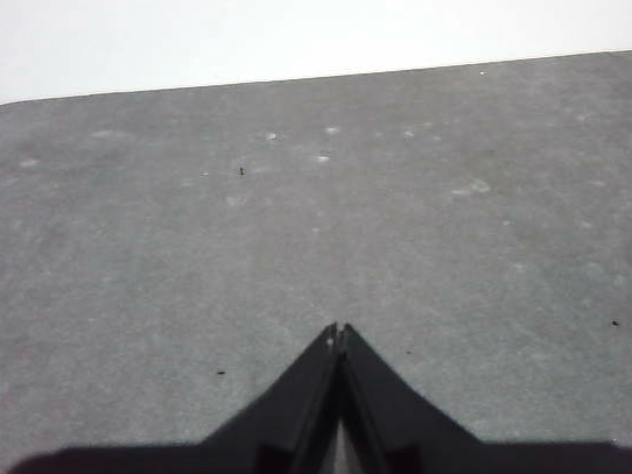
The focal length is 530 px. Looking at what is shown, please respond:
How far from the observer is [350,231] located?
388 millimetres

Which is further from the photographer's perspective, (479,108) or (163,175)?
(479,108)

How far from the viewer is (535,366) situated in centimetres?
26.8

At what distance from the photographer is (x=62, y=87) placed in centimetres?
68.3

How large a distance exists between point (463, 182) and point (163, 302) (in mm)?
257

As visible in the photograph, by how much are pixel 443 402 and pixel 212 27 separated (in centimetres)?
55.7

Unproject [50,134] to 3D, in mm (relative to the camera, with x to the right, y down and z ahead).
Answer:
(-286, -111, 588)

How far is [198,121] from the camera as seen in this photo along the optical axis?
59.6cm

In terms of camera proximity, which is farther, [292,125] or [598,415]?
[292,125]

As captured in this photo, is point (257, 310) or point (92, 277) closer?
point (257, 310)

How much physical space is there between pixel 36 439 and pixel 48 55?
0.548 meters

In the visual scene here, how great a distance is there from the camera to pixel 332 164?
48.4cm

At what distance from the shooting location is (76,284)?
1.168ft

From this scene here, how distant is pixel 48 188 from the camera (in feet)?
1.573

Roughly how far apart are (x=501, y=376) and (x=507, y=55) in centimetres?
56.6

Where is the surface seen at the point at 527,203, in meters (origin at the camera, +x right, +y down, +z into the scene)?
(0.164, -0.026, 0.405)

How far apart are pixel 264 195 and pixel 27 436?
245 millimetres

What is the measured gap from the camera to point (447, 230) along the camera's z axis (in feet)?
1.247

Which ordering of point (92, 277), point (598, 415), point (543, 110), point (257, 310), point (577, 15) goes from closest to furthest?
point (598, 415)
point (257, 310)
point (92, 277)
point (543, 110)
point (577, 15)

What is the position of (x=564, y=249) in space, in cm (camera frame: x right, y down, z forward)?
(16.7, 0.9, 35.0)

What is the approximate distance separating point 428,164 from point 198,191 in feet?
0.667

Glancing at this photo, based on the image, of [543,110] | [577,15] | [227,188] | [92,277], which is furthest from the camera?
[577,15]

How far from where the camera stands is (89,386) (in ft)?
0.922
